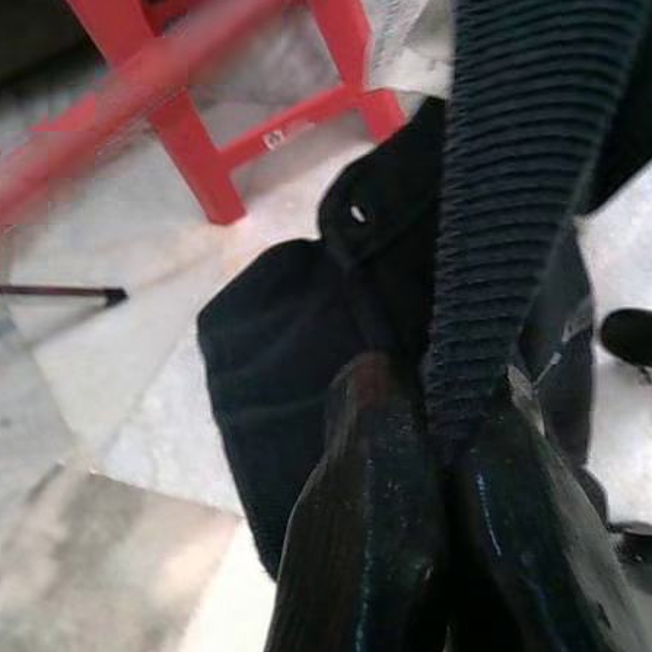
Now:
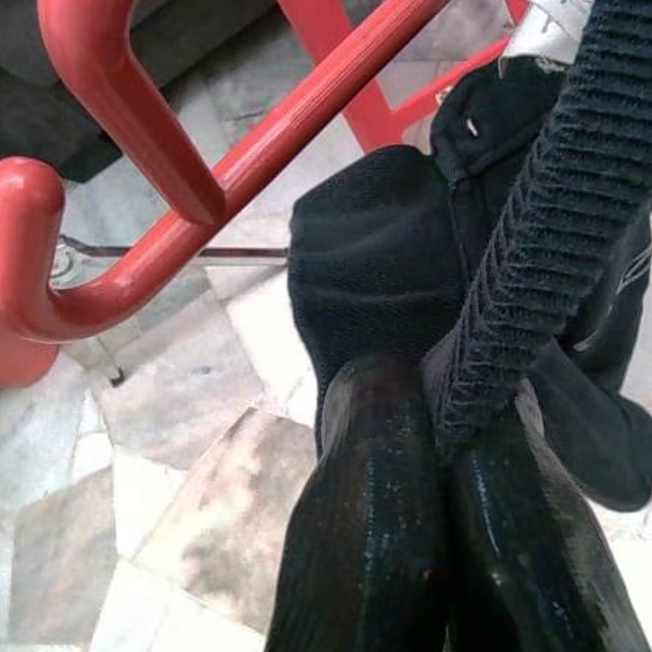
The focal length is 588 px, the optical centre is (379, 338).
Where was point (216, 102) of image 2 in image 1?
[30, 126]
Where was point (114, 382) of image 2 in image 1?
out of view
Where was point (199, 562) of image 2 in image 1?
out of view
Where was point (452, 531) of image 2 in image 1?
on the gripper
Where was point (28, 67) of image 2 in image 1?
out of view
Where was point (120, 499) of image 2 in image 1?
out of view
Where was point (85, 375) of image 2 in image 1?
out of view
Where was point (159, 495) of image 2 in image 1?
out of view
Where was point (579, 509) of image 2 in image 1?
on the gripper
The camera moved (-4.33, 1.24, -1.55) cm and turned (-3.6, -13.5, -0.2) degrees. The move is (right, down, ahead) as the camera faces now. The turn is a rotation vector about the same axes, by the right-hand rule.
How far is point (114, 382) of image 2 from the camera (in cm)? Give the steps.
Same point in image 1: out of view, so can't triangulate
Estimated depth ≈ 101.8 cm
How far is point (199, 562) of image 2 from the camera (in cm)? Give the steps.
Same point in image 1: out of view, so can't triangulate
Estimated depth ≈ 87.5 cm
